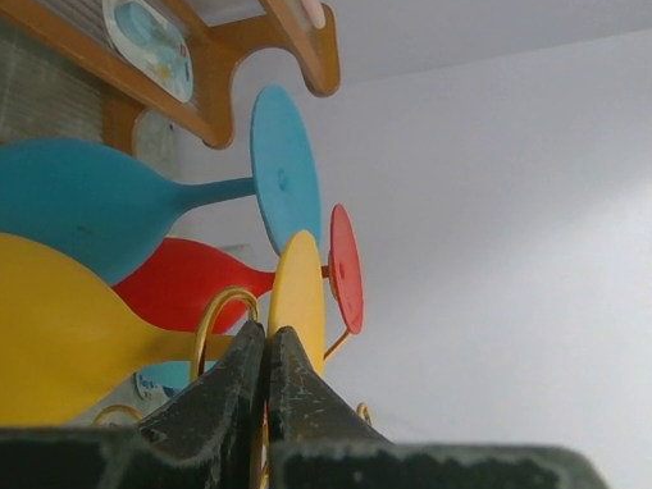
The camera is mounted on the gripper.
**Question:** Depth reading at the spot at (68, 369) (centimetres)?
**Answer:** 16.6 cm.

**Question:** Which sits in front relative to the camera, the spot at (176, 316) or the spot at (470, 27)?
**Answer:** The spot at (176, 316).

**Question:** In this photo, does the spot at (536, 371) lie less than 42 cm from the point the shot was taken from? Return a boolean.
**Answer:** False

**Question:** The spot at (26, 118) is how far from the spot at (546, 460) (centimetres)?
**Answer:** 62.5 cm.

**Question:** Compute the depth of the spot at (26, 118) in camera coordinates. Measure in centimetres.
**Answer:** 55.1 cm.

